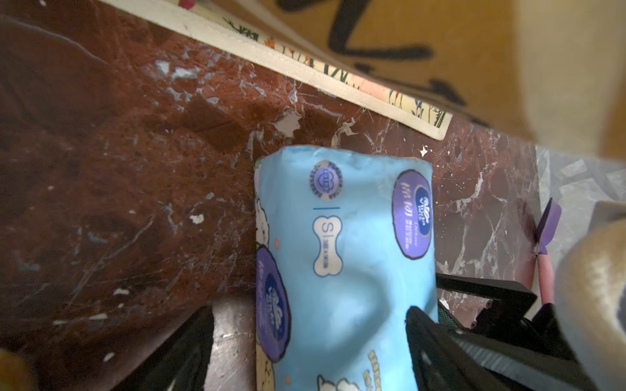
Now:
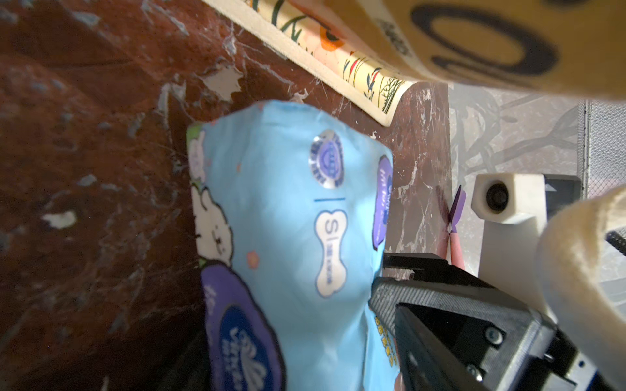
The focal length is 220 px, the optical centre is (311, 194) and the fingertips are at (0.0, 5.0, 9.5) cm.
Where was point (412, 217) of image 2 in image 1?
[476, 232]
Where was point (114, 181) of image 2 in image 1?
[222, 196]
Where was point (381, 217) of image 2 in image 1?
[410, 226]
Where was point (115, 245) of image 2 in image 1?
[222, 236]
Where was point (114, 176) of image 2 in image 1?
[222, 193]
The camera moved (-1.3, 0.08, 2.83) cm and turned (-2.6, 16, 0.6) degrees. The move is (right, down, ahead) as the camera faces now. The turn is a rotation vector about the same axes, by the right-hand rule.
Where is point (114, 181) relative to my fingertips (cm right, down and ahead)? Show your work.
Match in image 1: (222, 196)
Lens distortion: small
Corrected for the turn = (222, 196) rotated by (2.6, -16, -0.6) degrees = (139, 187)
Disparity in x = 139 − 114 = 25 px
Pixels from centre = 139 − 311 = -172 px
Depth = (focal length × move right − pixels from centre × move ahead) ÷ disparity = (220 × (-1.3) − (-172) × 2.83) ÷ 25 = (-286 − (-486.76)) ÷ 25 = 200.76 ÷ 25 = 8.0 cm
Right of the camera = (x − centre x) × depth ÷ focal length = (114 − 311) × 8.0 ÷ 220 = -7.2 cm
Down from the camera = (y − centre y) × depth ÷ focal length = (181 − 194) × 8.0 ÷ 220 = -0.5 cm
Offset = (right, down, depth) − fingertips = (-7.2, -0.5, 8.0) − (0.0, 5.0, 9.5) = (-7.2, -5.5, -1.5) cm
Is that point where the fingertips would close? no
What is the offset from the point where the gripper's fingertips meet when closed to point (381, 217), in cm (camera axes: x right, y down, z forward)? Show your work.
Match in image 1: (410, 226)
Lens distortion: small
Corrected for the turn = (410, 226) rotated by (2.6, -16, -0.6) degrees = (343, 213)
Disparity in x = 343 − 381 = -38 px
Pixels from centre = 343 − 311 = 32 px
Depth = (focal length × move right − pixels from centre × move ahead) ÷ disparity = (220 × (-1.3) − 32 × 2.83) ÷ (-38) = (-286 − 90.56) ÷ (-38) = -376.56 ÷ (-38) = 9.9 cm
Right of the camera = (x − centre x) × depth ÷ focal length = (381 − 311) × 9.9 ÷ 220 = 3.1 cm
Down from the camera = (y − centre y) × depth ÷ focal length = (217 − 194) × 9.9 ÷ 220 = 1.0 cm
Offset = (right, down, depth) − fingertips = (3.1, 1.0, 9.9) − (0.0, 5.0, 9.5) = (3.1, -4.0, 0.4) cm
Is that point where the fingertips would close? no
